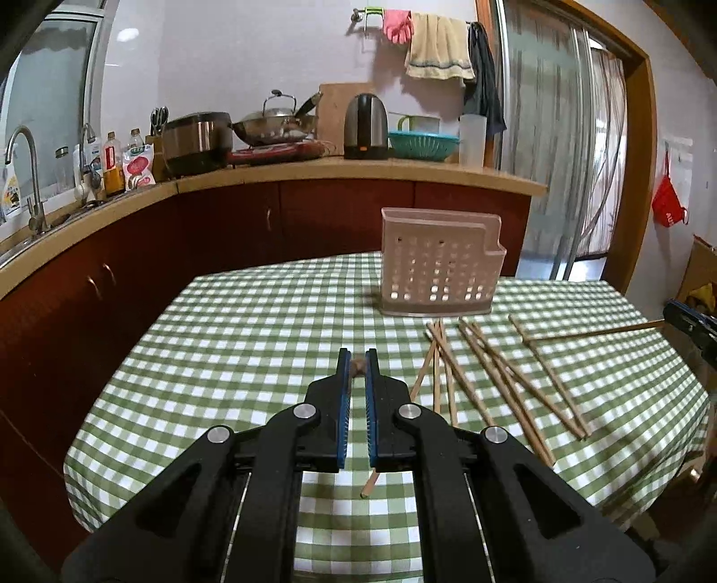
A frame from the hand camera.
1. Depth to pixel column 351, row 93, please. No need to be exact.
994mm.
2. Not the pixel distance, the real one: how far is pixel column 532, row 402 from pixel column 351, row 93? No need to be exact.
1257mm.
3. what depth is pixel column 266, row 150 at
No need to be exact.
759mm.
4. pixel column 257, row 344 or pixel column 532, row 402 nearer to camera
Pixel column 532, row 402.
